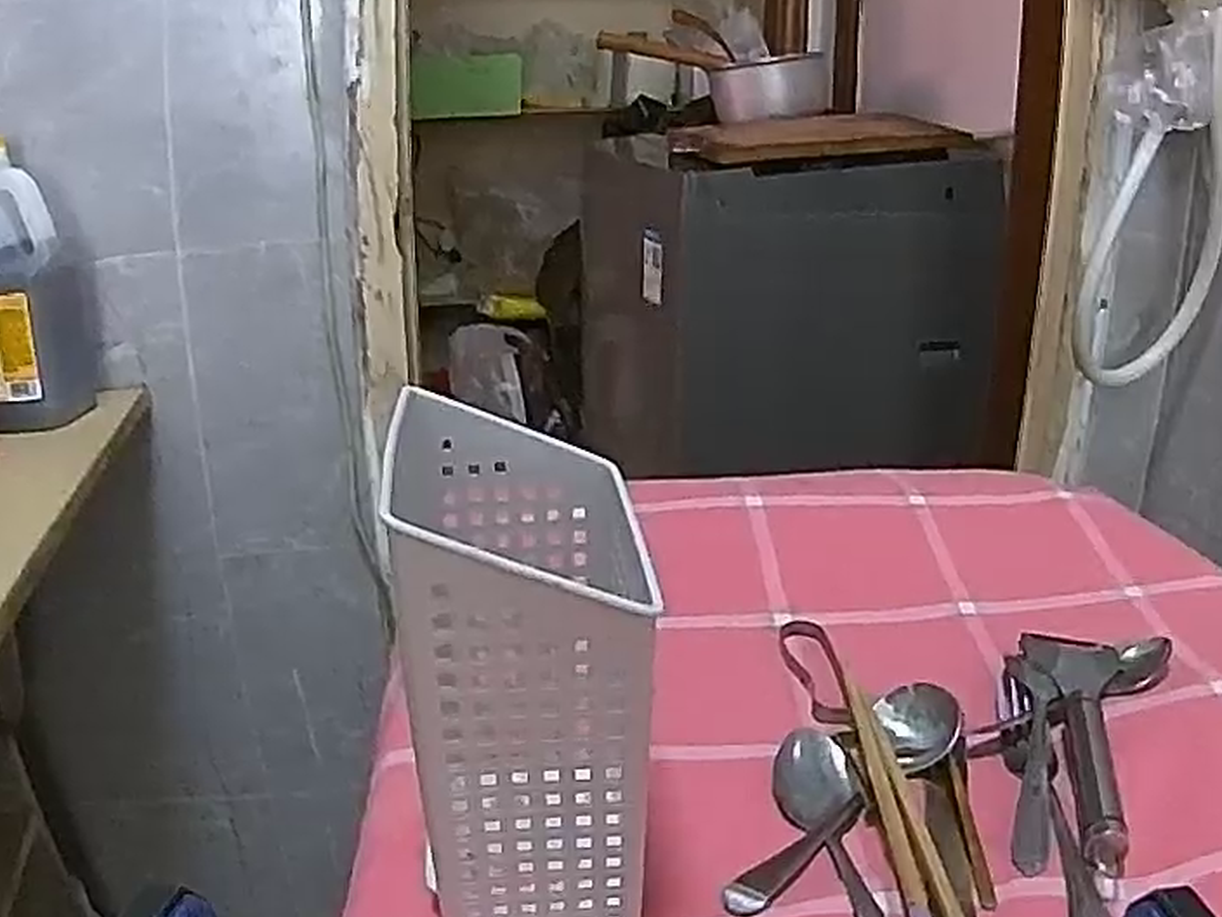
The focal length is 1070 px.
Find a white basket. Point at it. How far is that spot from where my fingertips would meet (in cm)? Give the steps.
Where the fingertips would meet: pixel (668, 869), depth ≈ 13.1 cm
White basket: pixel (537, 778), depth ≈ 32.2 cm
Ahead = object depth − fingertip depth = 32.2 − 13.1 = 19.1 cm
Right of the fingertips ≈ -4.1 cm
Down from the fingertips ≈ 2.3 cm
Total distance = √(ahead² + right² + down²) = √(19.1² + (-4.1)² + 2.3²) = 19.7 cm
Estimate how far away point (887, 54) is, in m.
1.742
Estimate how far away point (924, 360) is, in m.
1.480
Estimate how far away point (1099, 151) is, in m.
0.967
